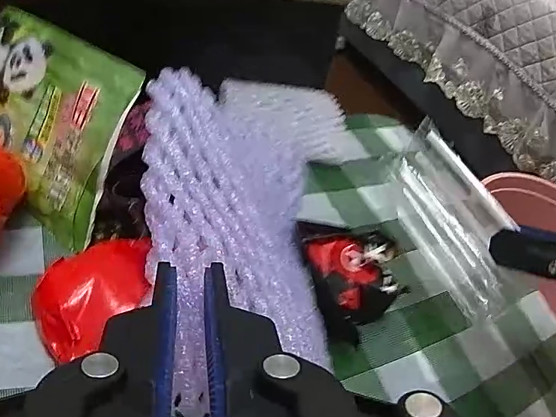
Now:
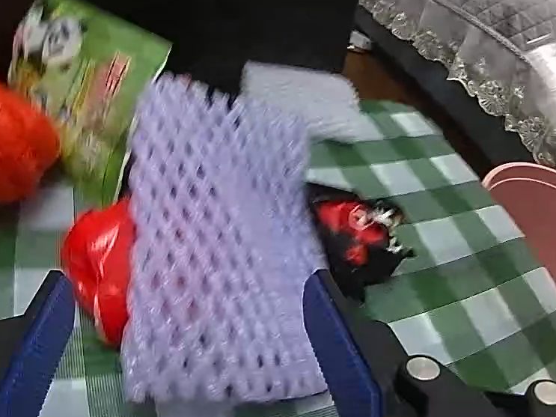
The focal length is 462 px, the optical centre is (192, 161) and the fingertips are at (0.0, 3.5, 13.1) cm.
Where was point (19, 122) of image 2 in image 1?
out of view
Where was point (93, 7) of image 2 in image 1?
[58, 29]
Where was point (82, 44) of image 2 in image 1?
[47, 69]
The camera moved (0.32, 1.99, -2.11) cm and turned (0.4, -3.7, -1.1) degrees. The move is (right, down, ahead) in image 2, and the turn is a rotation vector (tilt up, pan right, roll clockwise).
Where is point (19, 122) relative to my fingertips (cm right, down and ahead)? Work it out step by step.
Match in image 1: out of view, so can't triangulate
Estimated depth: about 21.2 cm
Right of the camera: about -8.4 cm
Down from the camera: about -1.9 cm
From the fingertips = (right, down, depth) - fingertips = (-8.4, -1.9, 21.2) - (0.0, 3.5, 13.1) = (-8.4, -5.4, 8.1) cm
Is that point where the fingertips would close? no
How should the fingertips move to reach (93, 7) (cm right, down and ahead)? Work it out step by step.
Match in image 1: (58, 29)
Lens distortion: too large to triangulate
Estimated depth: about 29.3 cm
Right of the camera: about -6.6 cm
Down from the camera: about -10.3 cm
From the fingertips = (right, down, depth) - fingertips = (-6.6, -10.3, 29.3) - (0.0, 3.5, 13.1) = (-6.6, -13.8, 16.2) cm
Is that point where the fingertips would close? no
